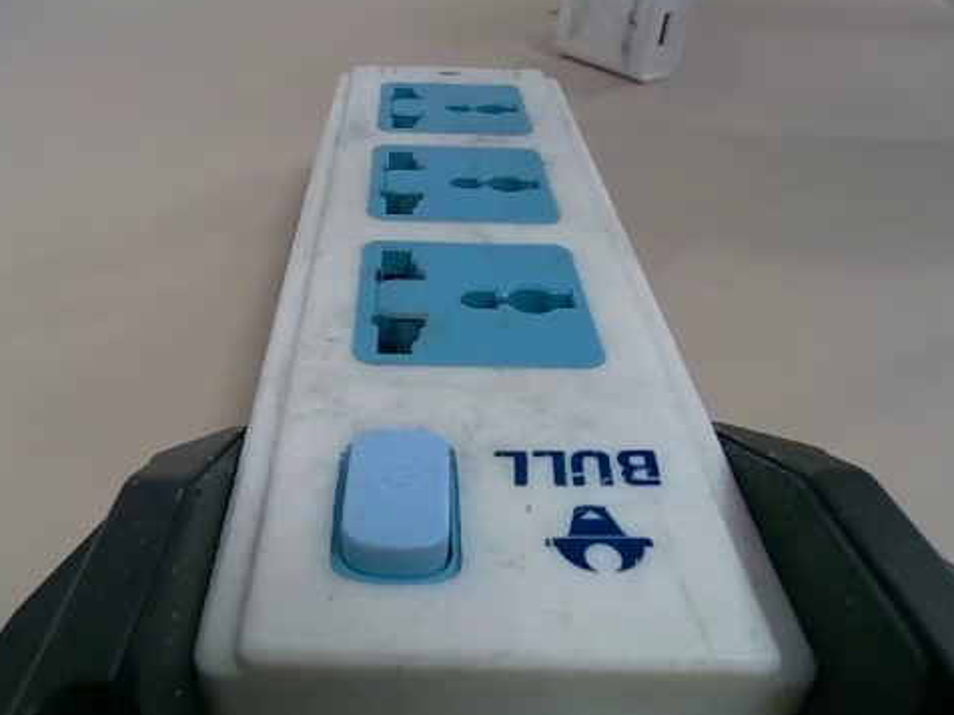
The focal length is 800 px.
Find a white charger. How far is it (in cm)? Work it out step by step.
Position in the image: (624, 17)
Edges: (561, 0), (685, 33)
Apparent span = √((685 - 561)² + (33 - 0)²) = 128 px
Physical span ≈ 4.6 cm
Depth = focal length × physical span / apparent span = 800 × 4.6 / 128 = 28.7 cm
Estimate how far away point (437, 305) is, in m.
0.112
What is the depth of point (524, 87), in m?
0.190
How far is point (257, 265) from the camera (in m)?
0.185
